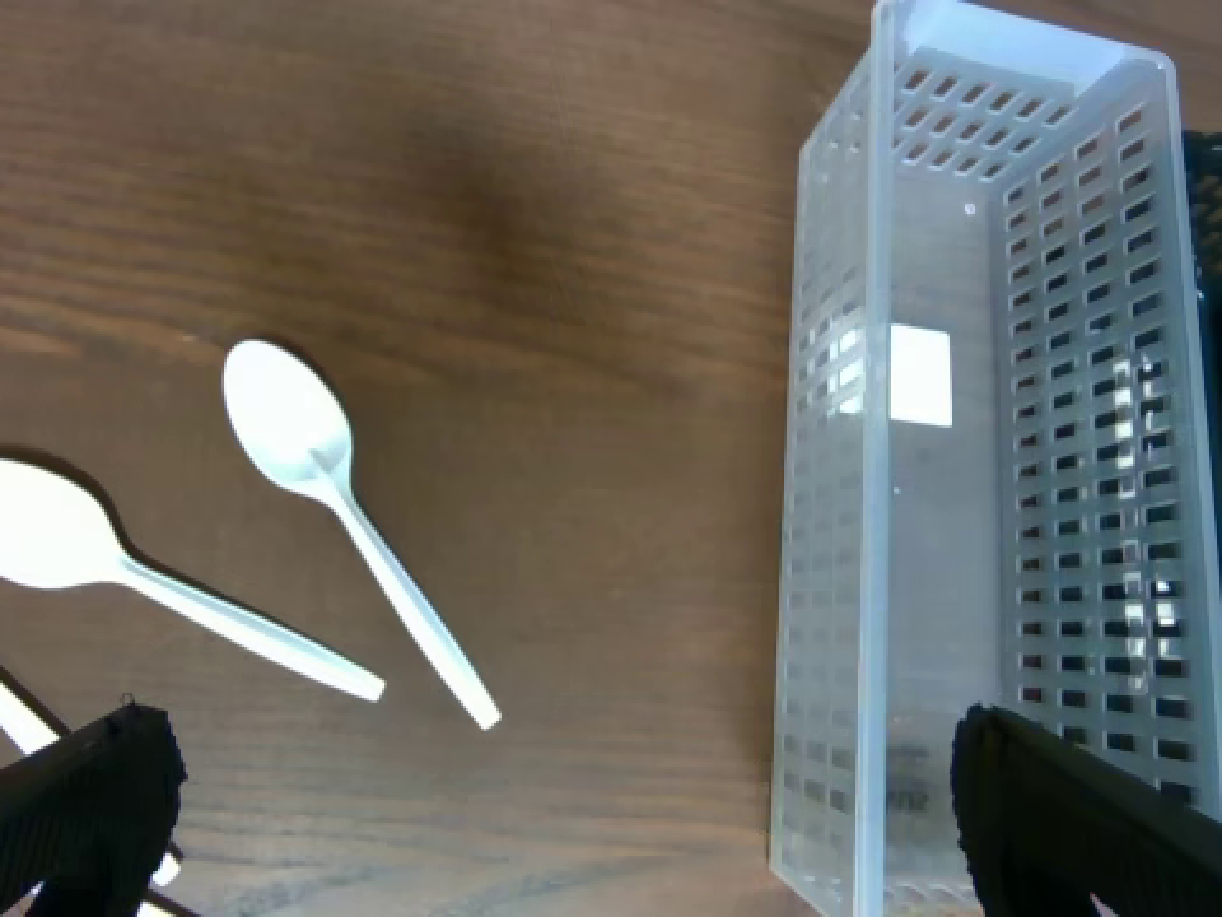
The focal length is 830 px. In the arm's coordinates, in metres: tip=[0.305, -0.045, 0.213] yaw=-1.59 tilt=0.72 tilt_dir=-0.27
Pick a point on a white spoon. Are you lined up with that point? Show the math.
White spoon: at (286, 416)
Spot straight below the gripper: (427, 685)
Gap right in the image: about -0.058 m
Gap up in the image: about 0.099 m
Image right, in the arm's axes = (cos(yaw), sin(yaw)) = (cos(-1.59), sin(-1.59)) = (-0.019, -1.000)
Image up, in the arm's axes = (-sin(yaw), cos(yaw)) = (1.000, -0.019)
Move = gap right * image right + gap up * image up = -0.058 * (-0.019, -1.000) + 0.099 * (1.000, -0.019) = (0.100, 0.056) m
Target = tip + move = (0.305, -0.045) + (0.100, 0.056) = (0.405, 0.011) m
Distance to move = sqrt(0.100^2 + 0.056^2) = 0.115 m
Lined up (within 0.02 m)? 0.115 >= 0.02, so no
